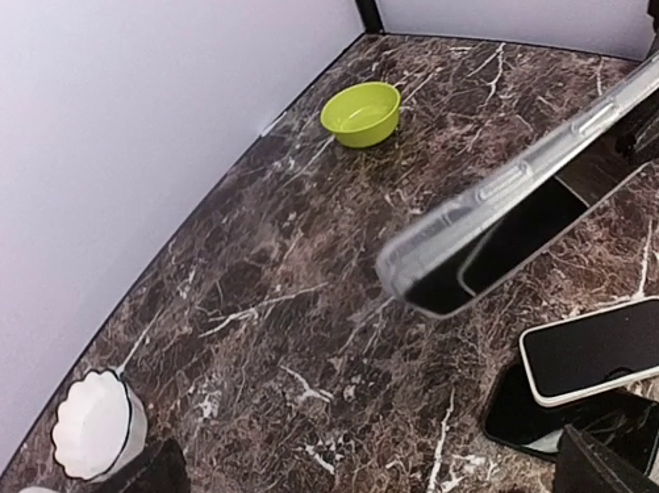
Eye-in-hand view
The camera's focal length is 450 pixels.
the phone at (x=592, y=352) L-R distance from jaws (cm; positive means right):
19.4
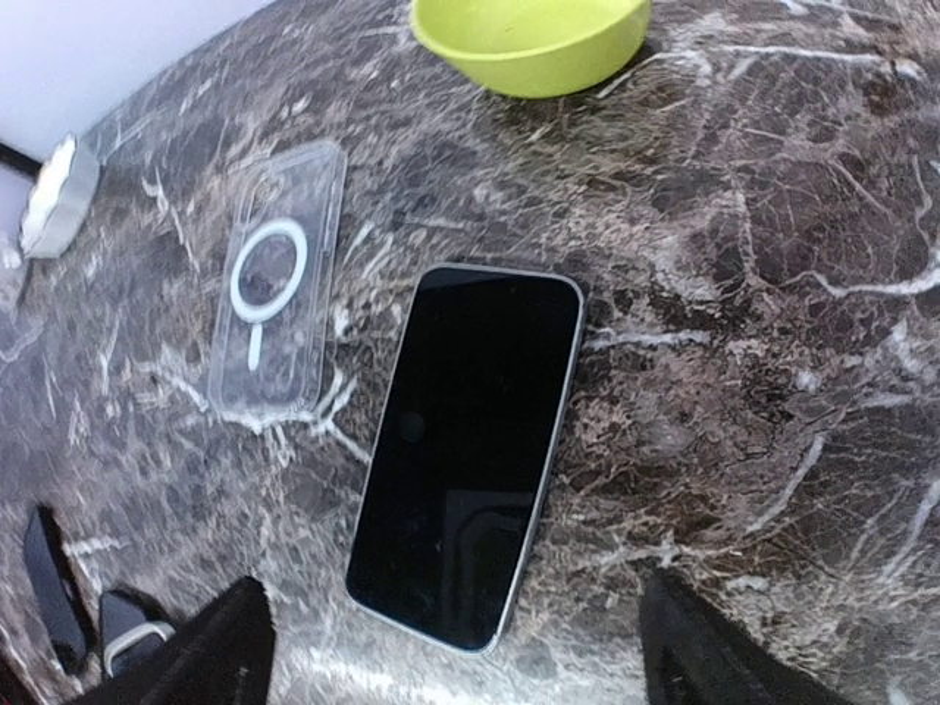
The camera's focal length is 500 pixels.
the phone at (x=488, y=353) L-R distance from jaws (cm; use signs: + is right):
1.1
